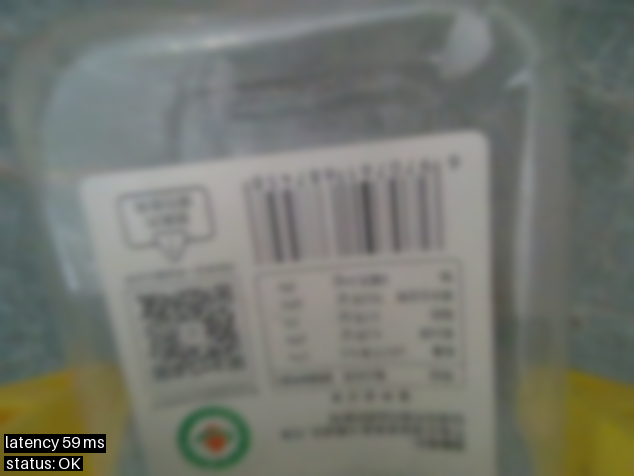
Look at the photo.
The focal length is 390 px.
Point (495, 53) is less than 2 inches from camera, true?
No
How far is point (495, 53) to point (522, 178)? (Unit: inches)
roughly 1.3 inches
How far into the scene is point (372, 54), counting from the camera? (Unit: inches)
4.0 inches, roughly.
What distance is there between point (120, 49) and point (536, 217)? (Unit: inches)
Estimated: 4.9 inches.
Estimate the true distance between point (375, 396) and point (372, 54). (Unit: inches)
Approximately 3.9 inches.
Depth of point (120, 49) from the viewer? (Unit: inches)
4.1 inches from the camera.
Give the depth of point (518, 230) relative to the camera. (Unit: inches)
Around 4.3 inches.
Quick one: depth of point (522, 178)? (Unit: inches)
Somewhere near 4.2 inches.
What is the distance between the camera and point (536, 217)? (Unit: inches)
4.2 inches or so.
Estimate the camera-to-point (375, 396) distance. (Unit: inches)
I'd say 4.7 inches.
